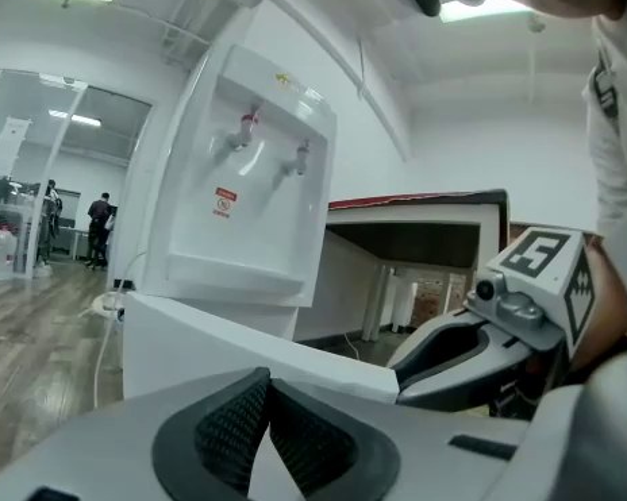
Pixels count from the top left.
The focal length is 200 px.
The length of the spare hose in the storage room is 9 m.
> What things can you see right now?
I can see a water dispenser, a table, a gripper with black-and-white markers, a glass partition, some people and a wood-look floor.
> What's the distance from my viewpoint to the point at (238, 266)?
Roughly 25.0cm.
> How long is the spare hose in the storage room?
The spare hose in the storage room is 9 m long.
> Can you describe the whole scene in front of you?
I see an indoor room with white walls and a wood-look floor, with a white water dispenser standing near a table. A second gripper with black-and-white markers is on the right, and my own gripper's fingers are at the bottom. On the left, people can be seen in another area beyond a glass partition.
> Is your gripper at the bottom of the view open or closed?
Closed, or nearly so.
